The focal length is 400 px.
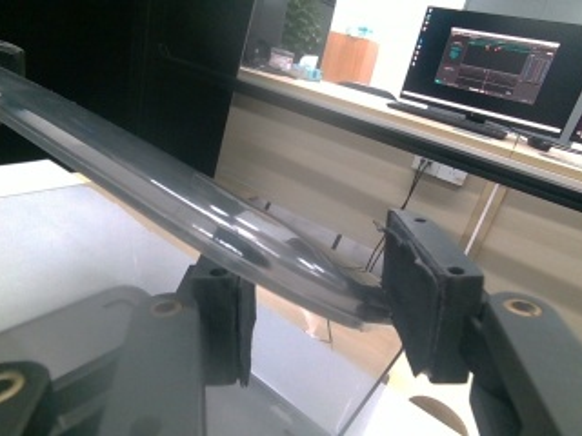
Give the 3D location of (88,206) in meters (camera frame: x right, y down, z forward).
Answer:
(-0.145, -0.008, 0.279)

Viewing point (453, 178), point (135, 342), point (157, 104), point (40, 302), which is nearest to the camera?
point (135, 342)

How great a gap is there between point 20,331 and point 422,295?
11.52 inches

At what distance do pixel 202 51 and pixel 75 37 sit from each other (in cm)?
41.9

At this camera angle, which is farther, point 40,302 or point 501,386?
point 40,302

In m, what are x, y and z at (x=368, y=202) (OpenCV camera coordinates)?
(0.281, -0.056, 1.444)

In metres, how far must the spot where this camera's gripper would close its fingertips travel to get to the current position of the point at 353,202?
1.383

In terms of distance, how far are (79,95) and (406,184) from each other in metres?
1.164

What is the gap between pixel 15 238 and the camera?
0.246 metres

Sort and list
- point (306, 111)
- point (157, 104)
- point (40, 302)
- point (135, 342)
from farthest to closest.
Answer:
point (157, 104) → point (306, 111) → point (40, 302) → point (135, 342)

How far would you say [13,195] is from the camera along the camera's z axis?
23.7cm

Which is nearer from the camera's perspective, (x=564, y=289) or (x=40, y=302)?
(x=40, y=302)

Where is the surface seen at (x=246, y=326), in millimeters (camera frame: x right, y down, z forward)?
(-9, 22, 79)

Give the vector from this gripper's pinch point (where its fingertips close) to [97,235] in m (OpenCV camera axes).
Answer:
(-0.153, 0.007, 0.182)

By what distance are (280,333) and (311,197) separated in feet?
4.146

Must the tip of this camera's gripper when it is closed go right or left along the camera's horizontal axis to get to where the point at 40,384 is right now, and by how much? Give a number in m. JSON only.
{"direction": "left", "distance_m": 0.041}

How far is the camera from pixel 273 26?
199.3cm

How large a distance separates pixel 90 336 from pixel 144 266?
0.247ft

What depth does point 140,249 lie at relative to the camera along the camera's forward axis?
0.328m

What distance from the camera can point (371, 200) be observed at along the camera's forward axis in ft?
4.703

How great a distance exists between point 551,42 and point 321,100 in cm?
79.0

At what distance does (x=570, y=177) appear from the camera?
1087 millimetres

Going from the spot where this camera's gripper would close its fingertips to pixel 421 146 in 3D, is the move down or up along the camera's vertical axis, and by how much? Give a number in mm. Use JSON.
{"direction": "up", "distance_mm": 180}

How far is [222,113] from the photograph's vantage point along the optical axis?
129.1 centimetres

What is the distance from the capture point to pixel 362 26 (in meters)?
3.512

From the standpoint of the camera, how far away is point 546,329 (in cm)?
6.2

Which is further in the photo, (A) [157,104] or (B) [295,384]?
(A) [157,104]
